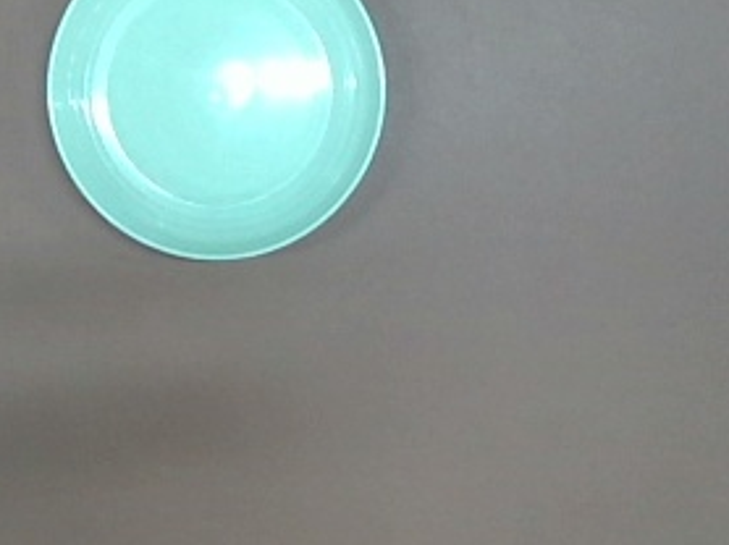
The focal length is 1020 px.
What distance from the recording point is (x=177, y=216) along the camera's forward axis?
606 millimetres

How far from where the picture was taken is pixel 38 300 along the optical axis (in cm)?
61.6

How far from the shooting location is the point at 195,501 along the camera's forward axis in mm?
639

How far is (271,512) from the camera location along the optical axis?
0.643 meters

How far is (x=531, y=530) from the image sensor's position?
657mm

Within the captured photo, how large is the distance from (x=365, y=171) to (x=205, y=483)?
0.219 metres

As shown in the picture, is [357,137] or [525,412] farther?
[525,412]

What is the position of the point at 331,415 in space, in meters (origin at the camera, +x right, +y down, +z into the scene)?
(-0.022, 0.089, 0.639)

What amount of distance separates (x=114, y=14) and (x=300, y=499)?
0.320 m

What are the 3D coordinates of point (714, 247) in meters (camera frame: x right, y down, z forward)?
(0.216, -0.016, 0.644)

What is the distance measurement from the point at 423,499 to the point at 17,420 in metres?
0.260

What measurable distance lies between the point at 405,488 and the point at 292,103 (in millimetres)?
251

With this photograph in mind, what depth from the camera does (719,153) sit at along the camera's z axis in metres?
0.637

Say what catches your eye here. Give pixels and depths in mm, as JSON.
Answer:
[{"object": "mint plate", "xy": [218, 87], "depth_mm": 603}]

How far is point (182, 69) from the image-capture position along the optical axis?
23.62 inches

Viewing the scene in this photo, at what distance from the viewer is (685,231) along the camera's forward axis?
2.106 feet
